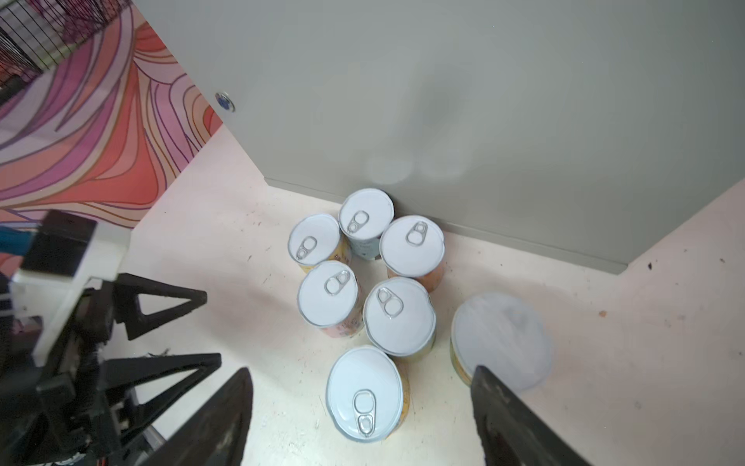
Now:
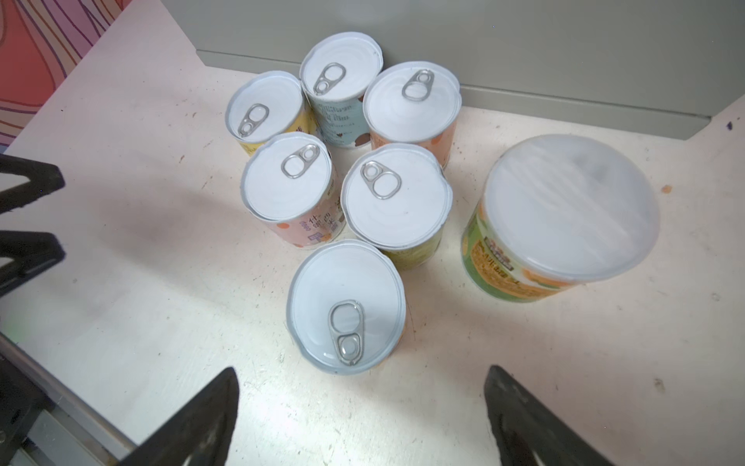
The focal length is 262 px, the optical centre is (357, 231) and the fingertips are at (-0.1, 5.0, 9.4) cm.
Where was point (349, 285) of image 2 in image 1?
[366, 378]
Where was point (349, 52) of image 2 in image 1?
[371, 203]
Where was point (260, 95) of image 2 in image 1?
[312, 229]
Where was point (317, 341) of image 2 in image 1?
[345, 417]
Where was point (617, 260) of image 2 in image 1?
[527, 383]
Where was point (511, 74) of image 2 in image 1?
[484, 222]
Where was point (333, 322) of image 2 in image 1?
[355, 404]
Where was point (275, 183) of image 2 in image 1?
[320, 297]
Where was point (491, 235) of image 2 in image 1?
[456, 355]
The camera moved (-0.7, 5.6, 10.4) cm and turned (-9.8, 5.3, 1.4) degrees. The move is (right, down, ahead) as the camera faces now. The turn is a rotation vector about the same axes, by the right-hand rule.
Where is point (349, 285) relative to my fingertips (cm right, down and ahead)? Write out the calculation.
In image 1: (366, 378)
Lens distortion: small, but non-square pixels can throw off triangulation
Depth by eye ≈ 16.3 cm
Right of the camera ≈ -0.5 cm
Down from the camera ≈ 3.1 cm
From the fingertips = (right, down, depth) − fingertips = (-0.5, 3.1, 16.3) − (-0.1, 5.0, 9.4) = (-0.4, -1.9, 6.9) cm
Is that point where the fingertips would close? no
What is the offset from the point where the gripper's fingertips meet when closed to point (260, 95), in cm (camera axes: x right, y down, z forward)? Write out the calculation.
In image 1: (312, 229)
Lens distortion: small, but non-square pixels can throw off triangulation
Depth by eye ≈ 23.7 cm
Right of the camera ≈ -8.7 cm
Down from the camera ≈ -11.5 cm
From the fingertips = (right, down, depth) − fingertips = (-8.7, -11.5, 23.7) − (-0.1, 5.0, 9.4) = (-8.6, -16.5, 14.3) cm
Is that point where the fingertips would close? no
